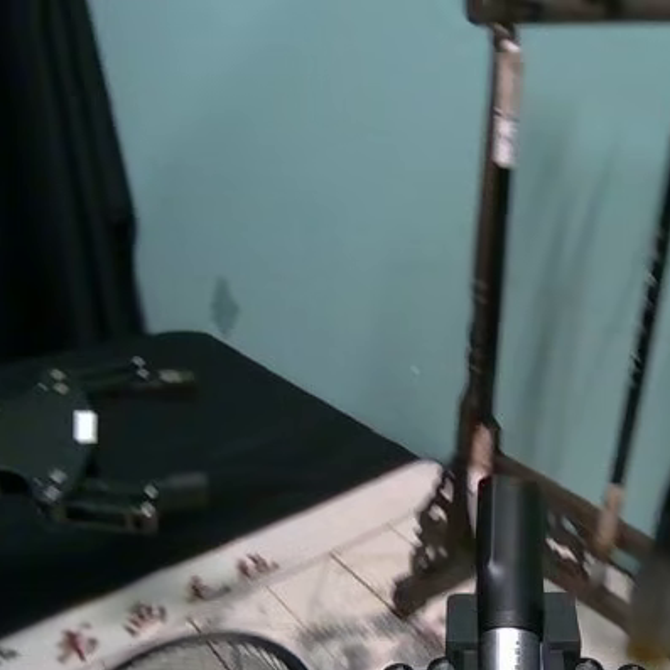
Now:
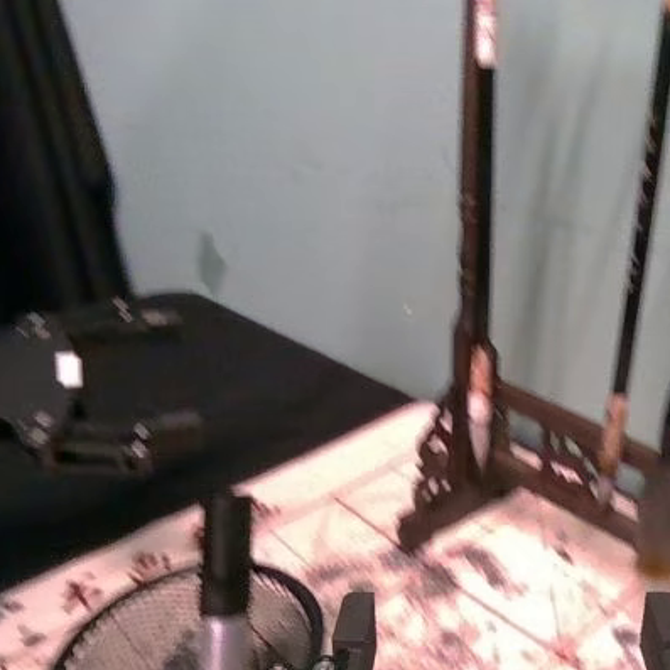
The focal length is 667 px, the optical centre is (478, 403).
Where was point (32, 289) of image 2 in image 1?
[46, 318]
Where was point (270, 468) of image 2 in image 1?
[270, 523]
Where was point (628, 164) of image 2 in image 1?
[635, 261]
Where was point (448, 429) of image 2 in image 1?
[448, 498]
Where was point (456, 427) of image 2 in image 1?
[456, 498]
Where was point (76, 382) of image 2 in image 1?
[91, 439]
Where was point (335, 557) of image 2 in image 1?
[329, 618]
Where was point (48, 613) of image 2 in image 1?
[42, 662]
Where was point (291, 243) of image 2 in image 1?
[305, 296]
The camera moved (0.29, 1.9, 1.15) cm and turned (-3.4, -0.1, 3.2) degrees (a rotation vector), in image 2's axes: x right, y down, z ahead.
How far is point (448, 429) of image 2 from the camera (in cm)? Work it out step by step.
In image 1: (448, 498)
Lens distortion: small
With the camera's turn undone = (448, 498) rotated by (3.4, 0.1, -3.2) degrees = (454, 459)
Disparity in y = 459 - 429 = 30 px
Pixels from centre = 459 - 403 = 56 px
Depth = (focal length × move down - pixels from centre × move ahead) / disparity = (667 × 1.9 - 56 × 1.15) / 30 = (1267.3 - 64.4) / 30 = 1202.9 / 30 = 40.1 cm
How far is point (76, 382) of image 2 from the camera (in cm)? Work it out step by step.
In image 1: (91, 439)
Lens distortion: small
With the camera's turn undone = (91, 439) rotated by (3.4, 0.1, -3.2) degrees = (95, 421)
Disparity in y = 421 - 382 = 39 px
Pixels from centre = 421 - 403 = 18 px
Depth = (focal length × move down - pixels from centre × move ahead) / disparity = (667 × 1.9 - 18 × 1.15) / 39 = (1267.3 - 20.7) / 39 = 1246.6 / 39 = 32.0 cm
